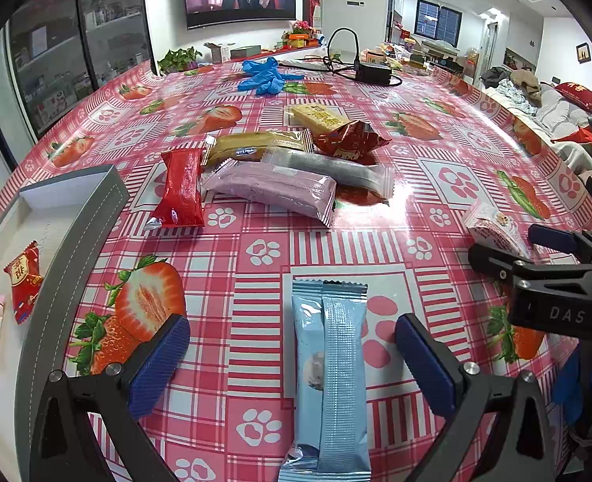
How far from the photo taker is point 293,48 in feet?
7.566

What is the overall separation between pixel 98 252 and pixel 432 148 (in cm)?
32.5

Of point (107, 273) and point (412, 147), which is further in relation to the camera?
point (412, 147)

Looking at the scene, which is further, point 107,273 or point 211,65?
point 211,65

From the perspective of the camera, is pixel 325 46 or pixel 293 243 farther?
pixel 325 46

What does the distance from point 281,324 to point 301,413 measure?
4.5 cm

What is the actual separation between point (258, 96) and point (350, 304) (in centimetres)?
32.0

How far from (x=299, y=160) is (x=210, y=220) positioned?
3.06 inches

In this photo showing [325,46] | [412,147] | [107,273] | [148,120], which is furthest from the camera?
[325,46]

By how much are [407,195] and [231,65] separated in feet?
1.796

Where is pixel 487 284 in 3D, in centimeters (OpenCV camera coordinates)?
(12.8, 2.7, 12.2)

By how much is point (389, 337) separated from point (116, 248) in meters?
0.179

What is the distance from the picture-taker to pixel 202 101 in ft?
1.006

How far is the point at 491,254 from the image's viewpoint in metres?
0.116

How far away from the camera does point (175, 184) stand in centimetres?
14.5

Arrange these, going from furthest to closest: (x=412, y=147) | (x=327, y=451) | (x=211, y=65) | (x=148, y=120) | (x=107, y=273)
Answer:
1. (x=211, y=65)
2. (x=148, y=120)
3. (x=412, y=147)
4. (x=107, y=273)
5. (x=327, y=451)

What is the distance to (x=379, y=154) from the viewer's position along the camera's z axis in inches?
8.10

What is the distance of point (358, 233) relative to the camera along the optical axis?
146 mm

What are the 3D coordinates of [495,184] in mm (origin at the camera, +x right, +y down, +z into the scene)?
(218, -63, 194)

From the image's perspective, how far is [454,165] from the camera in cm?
20.6

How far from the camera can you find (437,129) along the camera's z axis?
26.3 cm

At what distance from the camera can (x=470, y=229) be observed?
0.132 m

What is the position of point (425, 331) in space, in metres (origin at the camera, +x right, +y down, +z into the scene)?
(0.054, 0.037, 0.086)
